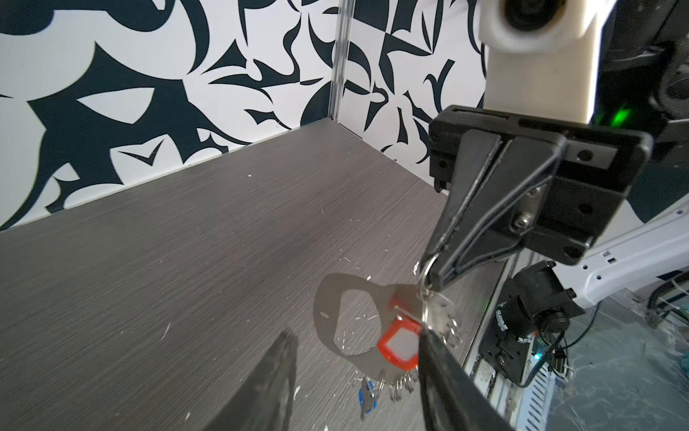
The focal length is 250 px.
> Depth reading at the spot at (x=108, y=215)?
51 centimeters
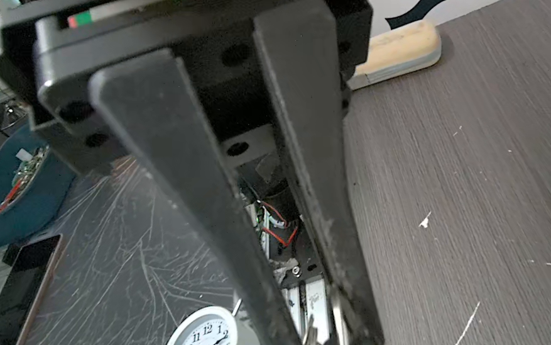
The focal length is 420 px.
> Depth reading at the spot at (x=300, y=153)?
10 centimeters
